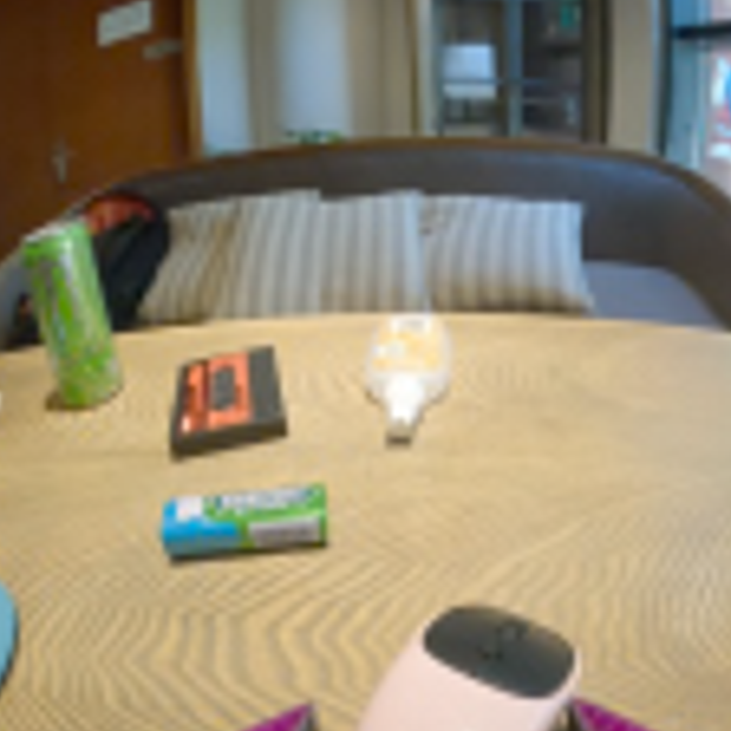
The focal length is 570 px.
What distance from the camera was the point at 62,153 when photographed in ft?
9.110

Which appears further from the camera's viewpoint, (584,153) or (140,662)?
(584,153)

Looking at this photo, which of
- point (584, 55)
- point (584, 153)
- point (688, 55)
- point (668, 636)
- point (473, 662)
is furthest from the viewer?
point (584, 55)

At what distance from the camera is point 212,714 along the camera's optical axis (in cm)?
18.7

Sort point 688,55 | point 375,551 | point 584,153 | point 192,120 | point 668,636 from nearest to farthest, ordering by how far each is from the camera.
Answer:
point 668,636 < point 375,551 < point 584,153 < point 688,55 < point 192,120

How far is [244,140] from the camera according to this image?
2.753m

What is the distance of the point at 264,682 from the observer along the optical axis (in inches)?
7.86

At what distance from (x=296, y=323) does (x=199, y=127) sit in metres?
2.609

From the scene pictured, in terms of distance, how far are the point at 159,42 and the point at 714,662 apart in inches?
131.53

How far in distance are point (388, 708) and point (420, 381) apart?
0.242 meters

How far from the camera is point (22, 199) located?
9.373 feet

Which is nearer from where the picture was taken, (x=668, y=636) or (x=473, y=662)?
(x=473, y=662)

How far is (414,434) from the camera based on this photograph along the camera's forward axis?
13.77 inches

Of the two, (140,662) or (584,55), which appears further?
(584,55)

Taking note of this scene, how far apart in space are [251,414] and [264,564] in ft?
0.401

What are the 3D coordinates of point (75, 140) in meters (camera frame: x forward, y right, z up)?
(2.752, -1.655, 1.378)

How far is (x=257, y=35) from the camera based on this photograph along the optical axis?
249.7 cm

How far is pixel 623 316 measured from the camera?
3.292ft

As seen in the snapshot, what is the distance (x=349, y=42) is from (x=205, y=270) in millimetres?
1854

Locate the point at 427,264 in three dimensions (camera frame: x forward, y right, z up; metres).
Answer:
(1.143, 0.120, 0.208)

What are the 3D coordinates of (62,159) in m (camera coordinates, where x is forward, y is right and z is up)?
(2.789, -1.748, 1.285)

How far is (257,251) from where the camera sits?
3.930 ft

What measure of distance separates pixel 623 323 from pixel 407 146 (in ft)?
3.384
